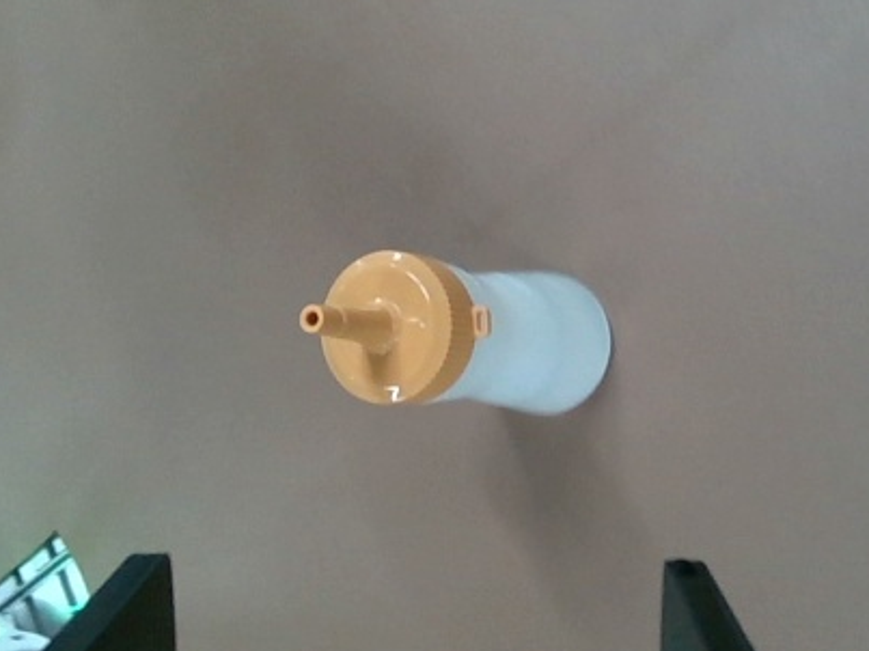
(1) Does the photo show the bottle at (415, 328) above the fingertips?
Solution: Yes
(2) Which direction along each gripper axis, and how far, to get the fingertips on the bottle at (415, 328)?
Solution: 0.010 m left, 0.028 m up, 0.119 m forward
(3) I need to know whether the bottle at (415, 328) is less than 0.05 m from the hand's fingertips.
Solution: No
